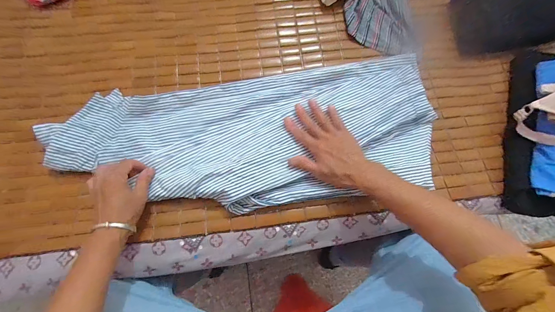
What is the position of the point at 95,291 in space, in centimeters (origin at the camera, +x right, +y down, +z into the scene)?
(-20.8, 15.5, 29.3)

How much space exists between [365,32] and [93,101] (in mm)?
540

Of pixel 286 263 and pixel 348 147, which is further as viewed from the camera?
pixel 286 263

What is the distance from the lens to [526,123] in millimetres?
461

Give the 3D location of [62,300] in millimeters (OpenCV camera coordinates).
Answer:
(-221, 149, 263)

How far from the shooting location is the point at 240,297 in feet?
2.671

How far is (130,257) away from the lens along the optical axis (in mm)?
398

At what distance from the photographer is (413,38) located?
0.523 meters

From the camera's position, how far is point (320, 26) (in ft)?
1.776

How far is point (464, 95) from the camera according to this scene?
0.490 metres

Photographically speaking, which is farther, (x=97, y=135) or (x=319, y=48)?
(x=319, y=48)

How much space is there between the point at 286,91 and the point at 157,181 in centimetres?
27.3

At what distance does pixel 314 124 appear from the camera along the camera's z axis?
0.436 m

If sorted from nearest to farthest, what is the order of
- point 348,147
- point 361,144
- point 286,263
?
point 348,147, point 361,144, point 286,263

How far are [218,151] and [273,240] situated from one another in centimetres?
17.7

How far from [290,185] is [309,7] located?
0.400 metres

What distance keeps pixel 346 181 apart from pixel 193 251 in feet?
0.879

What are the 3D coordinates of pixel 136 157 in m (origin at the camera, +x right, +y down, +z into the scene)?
(-0.239, 0.002, 0.434)

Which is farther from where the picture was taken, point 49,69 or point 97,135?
point 49,69

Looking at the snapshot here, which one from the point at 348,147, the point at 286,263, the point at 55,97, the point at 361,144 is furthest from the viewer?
the point at 286,263

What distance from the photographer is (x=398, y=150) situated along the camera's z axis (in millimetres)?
449

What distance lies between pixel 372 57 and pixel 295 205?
0.337 meters

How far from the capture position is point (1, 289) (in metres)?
0.380
